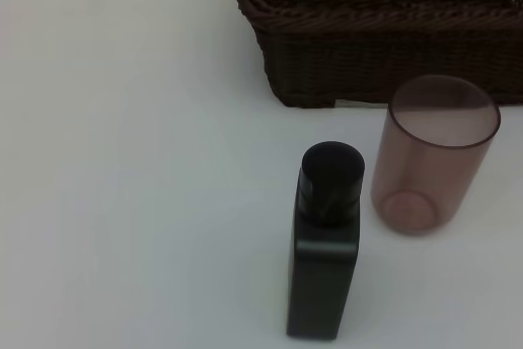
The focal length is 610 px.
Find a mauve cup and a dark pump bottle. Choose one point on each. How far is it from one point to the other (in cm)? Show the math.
Mauve cup: pixel (443, 123), depth: about 40.0 cm
Dark pump bottle: pixel (327, 197), depth: about 29.8 cm
Gap across the image: about 10.2 cm
Depth gap = 40.0 - 29.8 = 10.2 cm
Straight-line distance = sqrt(gap across the image^2 + depth gap^2) = sqrt(10.2^2 + 10.2^2) = 14.4 cm
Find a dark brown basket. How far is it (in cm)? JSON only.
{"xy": [332, 47], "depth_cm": 44.5}
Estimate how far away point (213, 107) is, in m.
0.510
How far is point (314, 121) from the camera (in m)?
0.502
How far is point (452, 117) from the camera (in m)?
0.396
